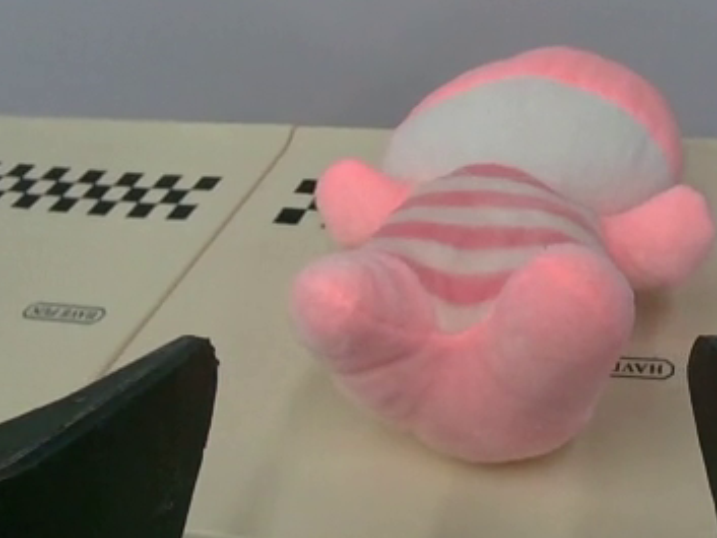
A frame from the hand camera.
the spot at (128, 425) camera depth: 117 mm.
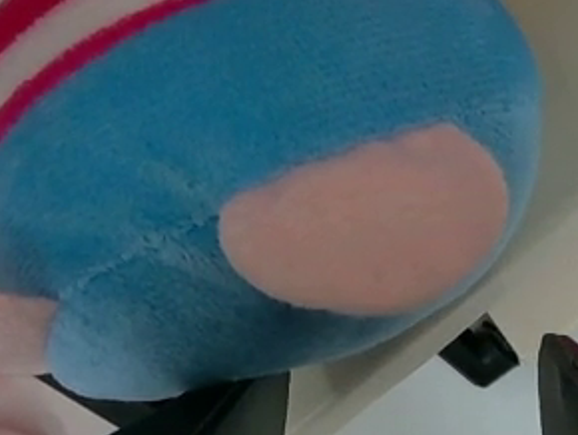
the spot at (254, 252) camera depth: 91 mm.
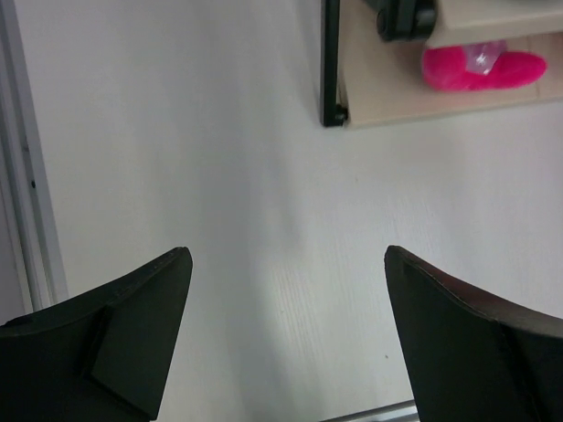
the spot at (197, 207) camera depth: 410 mm.
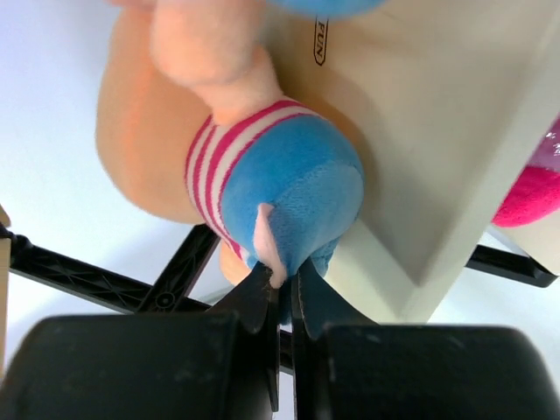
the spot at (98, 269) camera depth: 282 mm.
